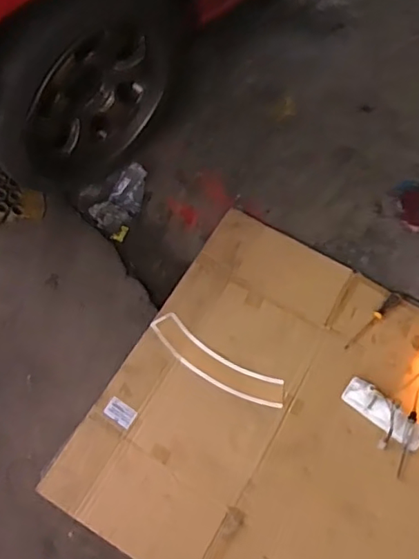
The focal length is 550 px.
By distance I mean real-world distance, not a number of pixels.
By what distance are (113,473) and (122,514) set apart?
9.9 cm

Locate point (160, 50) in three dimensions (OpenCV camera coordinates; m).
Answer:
(-0.148, -0.666, 1.625)

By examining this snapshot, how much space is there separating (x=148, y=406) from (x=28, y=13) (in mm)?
961

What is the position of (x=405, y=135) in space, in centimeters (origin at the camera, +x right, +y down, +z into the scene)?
(64.1, -47.2, 190.3)

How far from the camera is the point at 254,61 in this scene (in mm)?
1851

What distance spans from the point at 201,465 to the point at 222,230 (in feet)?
2.296

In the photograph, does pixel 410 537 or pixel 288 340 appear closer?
pixel 410 537

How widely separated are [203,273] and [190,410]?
0.412m

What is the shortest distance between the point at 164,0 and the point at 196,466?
1.257m

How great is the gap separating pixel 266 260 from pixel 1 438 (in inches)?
35.71

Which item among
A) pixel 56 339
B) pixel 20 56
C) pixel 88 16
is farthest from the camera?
pixel 56 339

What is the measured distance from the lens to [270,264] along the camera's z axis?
5.490 feet

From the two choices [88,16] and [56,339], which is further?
[56,339]

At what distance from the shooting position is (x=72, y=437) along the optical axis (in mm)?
1337

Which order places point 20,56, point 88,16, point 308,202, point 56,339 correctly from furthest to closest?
point 308,202, point 56,339, point 88,16, point 20,56

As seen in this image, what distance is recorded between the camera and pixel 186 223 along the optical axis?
1.724 meters

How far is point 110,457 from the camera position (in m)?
1.344

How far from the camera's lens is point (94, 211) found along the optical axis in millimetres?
1672

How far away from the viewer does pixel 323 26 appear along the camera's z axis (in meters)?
1.974

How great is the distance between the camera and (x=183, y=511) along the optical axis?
132.7cm

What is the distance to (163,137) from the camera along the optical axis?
177.4 centimetres

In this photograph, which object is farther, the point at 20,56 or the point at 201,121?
the point at 201,121

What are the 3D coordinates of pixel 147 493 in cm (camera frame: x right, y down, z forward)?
(-15.7, 53.6, 133.1)
